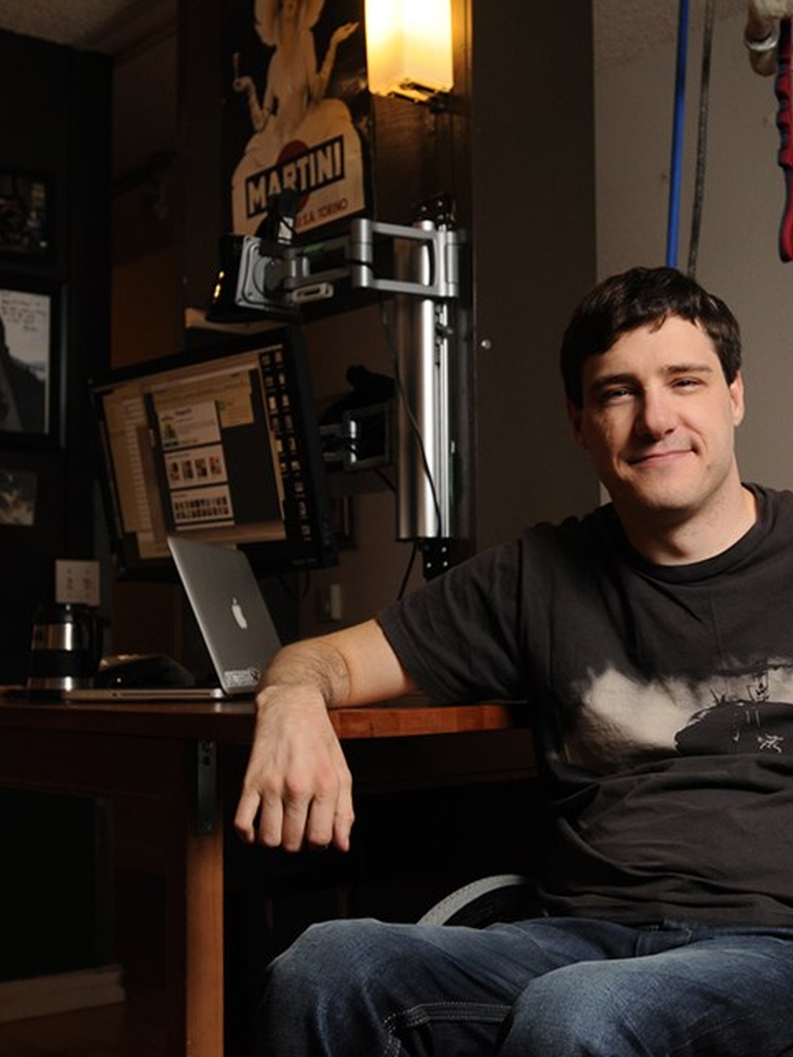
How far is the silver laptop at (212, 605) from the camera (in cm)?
189.6
